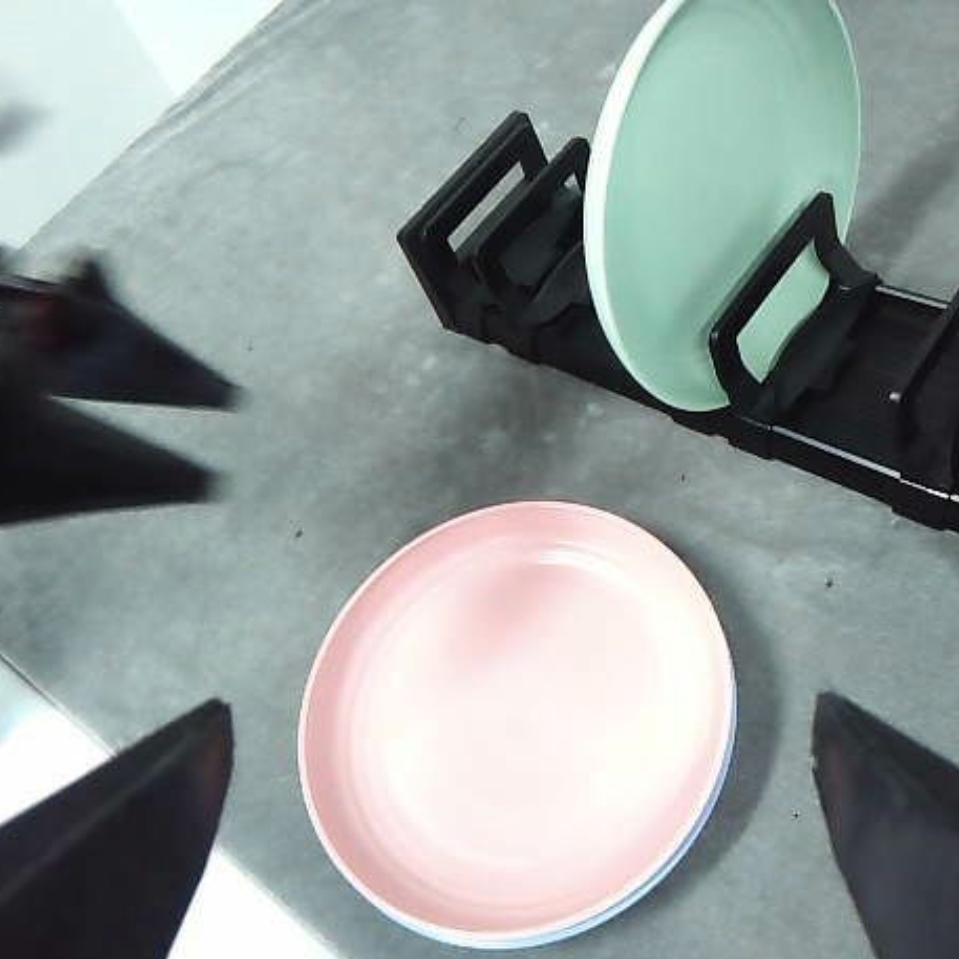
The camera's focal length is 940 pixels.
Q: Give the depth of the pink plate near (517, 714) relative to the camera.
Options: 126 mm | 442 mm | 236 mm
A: 442 mm
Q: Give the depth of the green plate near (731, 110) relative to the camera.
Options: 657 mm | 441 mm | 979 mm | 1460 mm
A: 441 mm
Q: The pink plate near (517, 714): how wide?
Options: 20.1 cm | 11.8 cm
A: 20.1 cm
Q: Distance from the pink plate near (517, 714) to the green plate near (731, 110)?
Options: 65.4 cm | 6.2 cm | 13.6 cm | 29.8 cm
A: 29.8 cm
